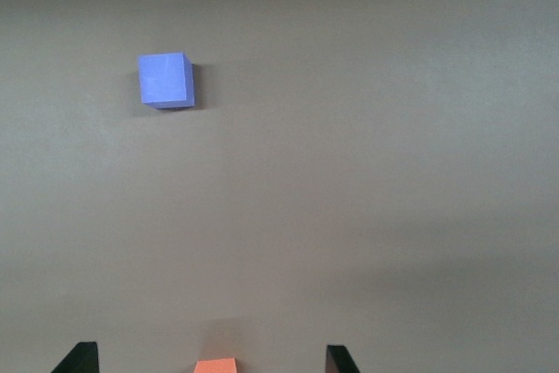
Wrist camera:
Measured at the fingertips, my distance to the blue block is 41.8 cm.
